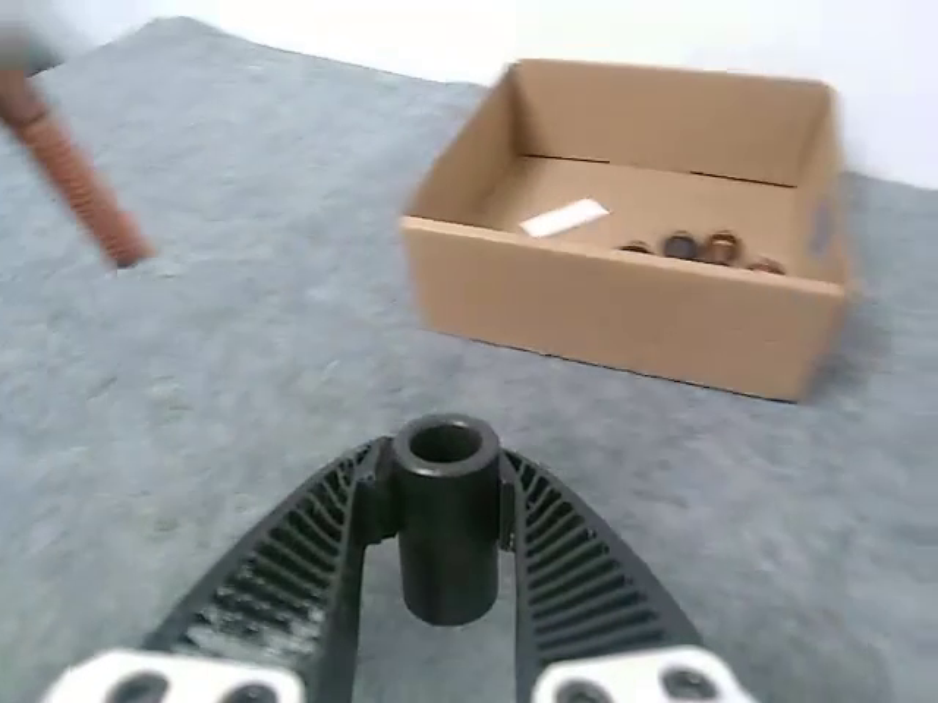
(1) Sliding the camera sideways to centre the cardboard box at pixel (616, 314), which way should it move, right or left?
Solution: right
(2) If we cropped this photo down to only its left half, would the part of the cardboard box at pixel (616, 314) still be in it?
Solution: no
